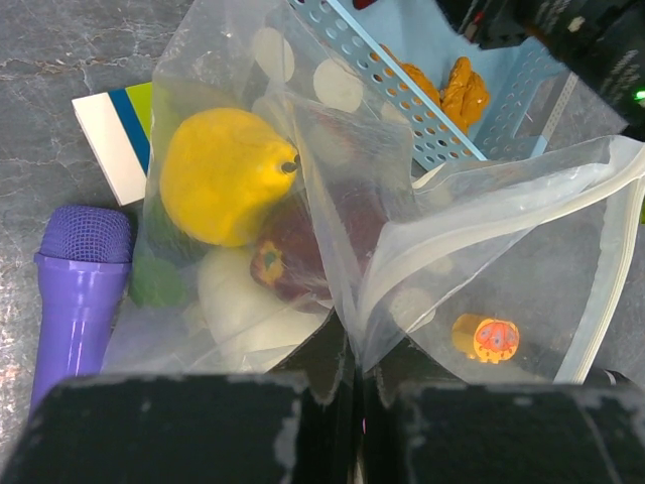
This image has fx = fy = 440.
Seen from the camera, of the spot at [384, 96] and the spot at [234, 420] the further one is the spot at [384, 96].
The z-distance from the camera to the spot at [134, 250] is 28 centimetres.
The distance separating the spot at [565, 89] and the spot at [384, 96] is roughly 17 centimetres.
